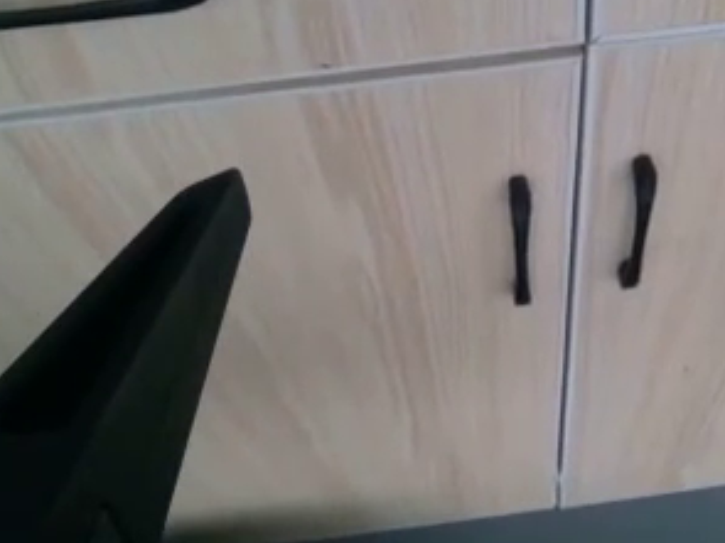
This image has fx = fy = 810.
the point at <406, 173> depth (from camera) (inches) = 19.2
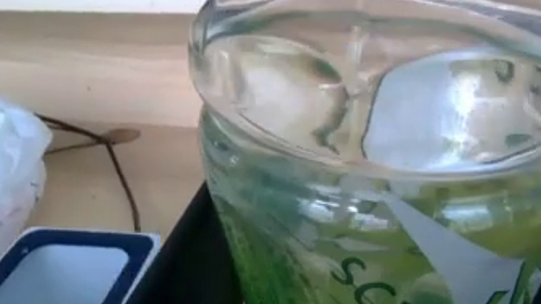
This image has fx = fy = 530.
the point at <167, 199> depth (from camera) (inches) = 19.8
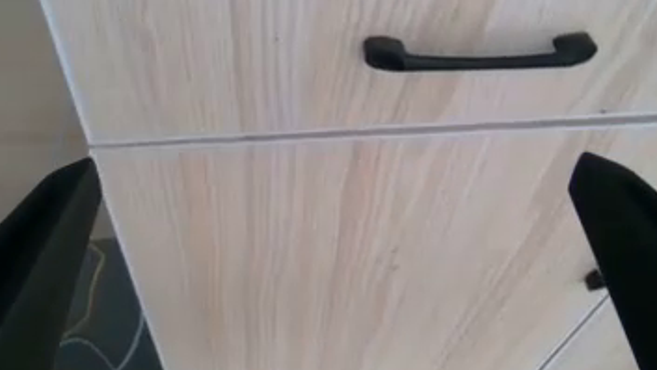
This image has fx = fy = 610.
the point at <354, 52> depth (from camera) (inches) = 13.8
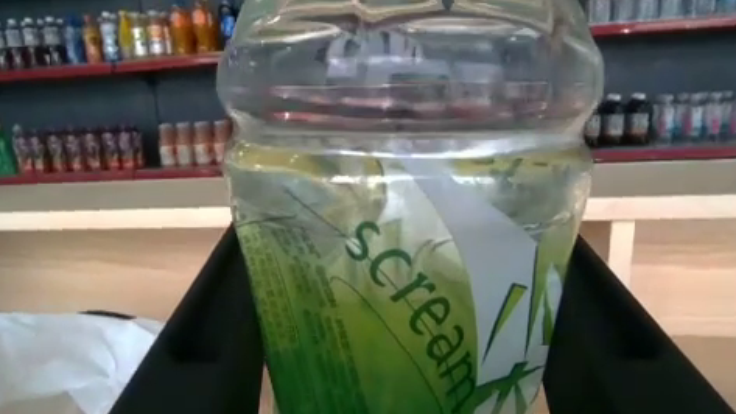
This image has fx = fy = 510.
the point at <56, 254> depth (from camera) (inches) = 23.3
